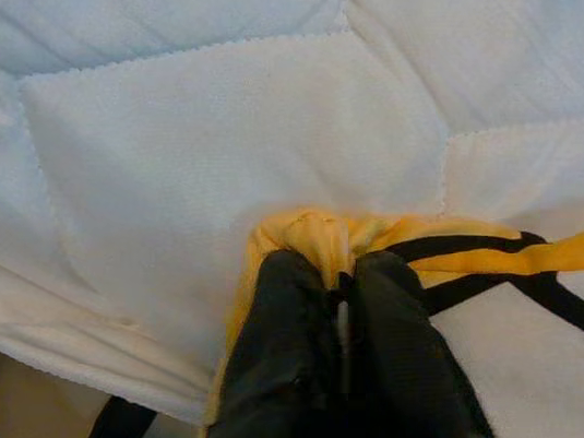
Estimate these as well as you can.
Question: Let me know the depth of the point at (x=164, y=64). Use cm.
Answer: 8.8

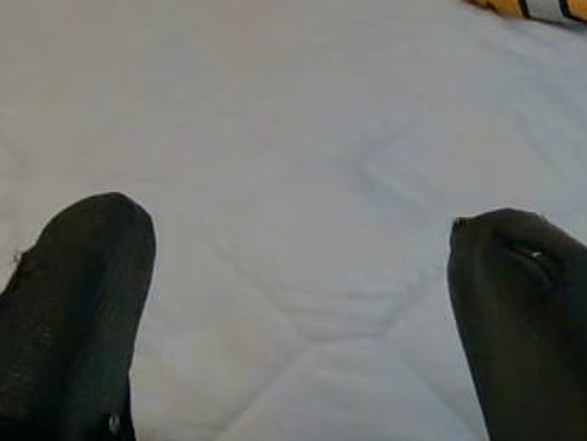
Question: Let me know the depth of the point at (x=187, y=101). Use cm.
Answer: 48.9

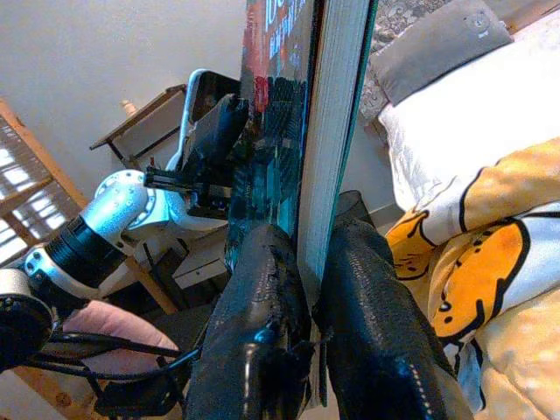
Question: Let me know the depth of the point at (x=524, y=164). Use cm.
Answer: 34.7

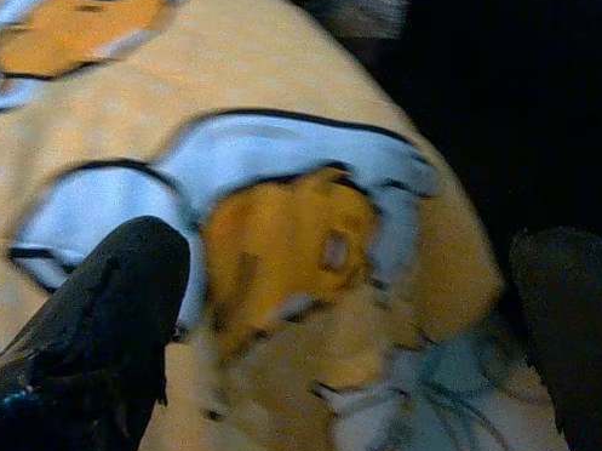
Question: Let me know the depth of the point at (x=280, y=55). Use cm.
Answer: 37.4

